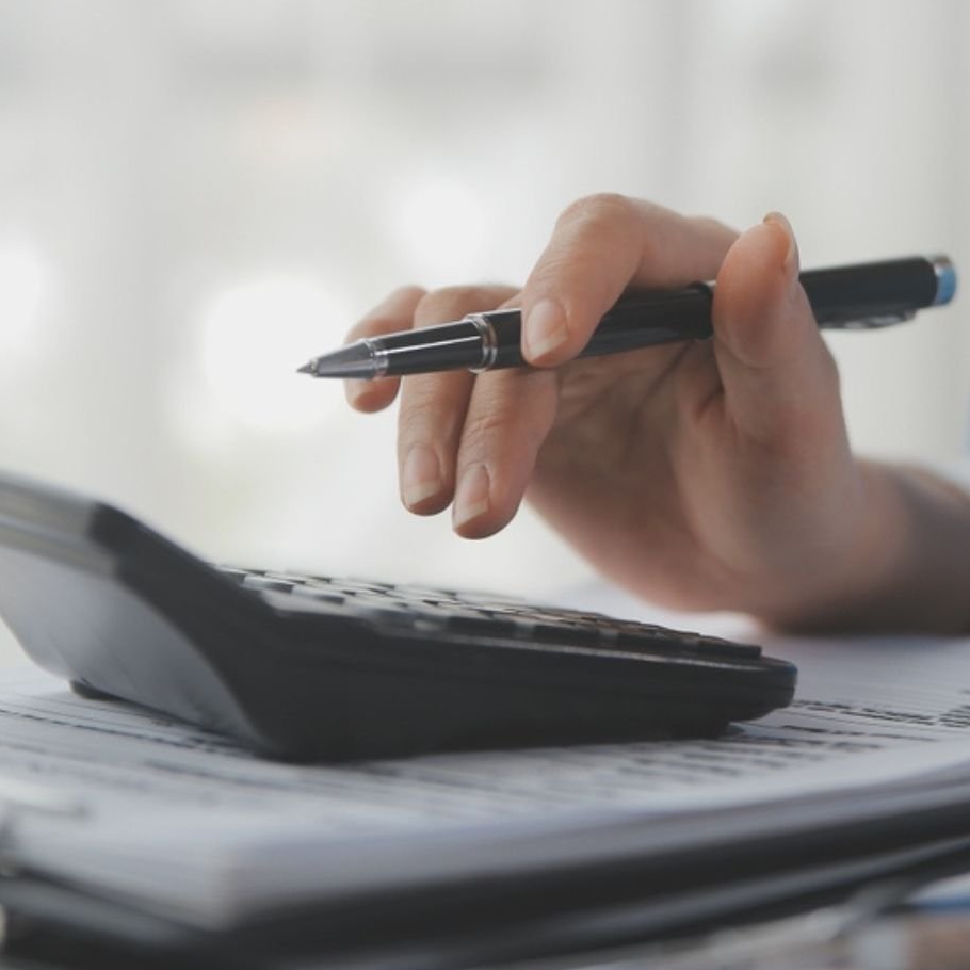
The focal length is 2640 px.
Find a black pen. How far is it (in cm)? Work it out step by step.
Location: (641, 323)
Opposite edges: (305, 369), (953, 280)
Apparent size = sqrt((953 - 305)^2 + (369 - 280)^2) = 654 px
Physical size: about 13.5 cm
Depth = focal length * physical size / apparent size = 2640 * 13.5 / 654 = 54.5 cm
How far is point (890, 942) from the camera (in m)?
0.380
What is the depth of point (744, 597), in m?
0.612
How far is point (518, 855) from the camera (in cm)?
38.0
